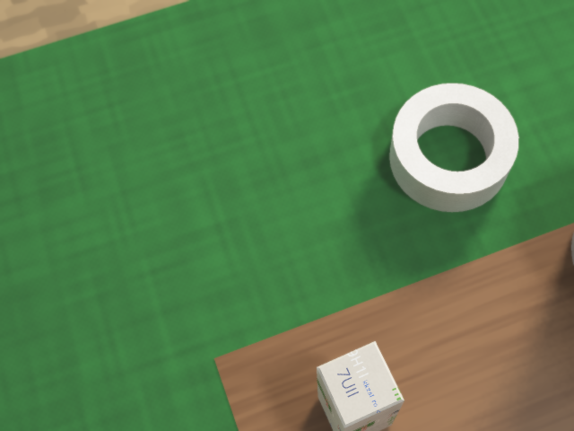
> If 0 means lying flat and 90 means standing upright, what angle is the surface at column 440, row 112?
about 90°
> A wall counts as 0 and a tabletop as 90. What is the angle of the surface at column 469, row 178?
about 90°
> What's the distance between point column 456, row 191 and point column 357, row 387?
about 0.102 meters
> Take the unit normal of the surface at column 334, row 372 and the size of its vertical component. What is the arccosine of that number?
about 0°
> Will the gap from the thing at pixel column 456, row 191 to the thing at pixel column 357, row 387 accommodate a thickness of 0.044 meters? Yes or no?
yes
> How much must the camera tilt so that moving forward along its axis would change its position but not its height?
about 67°
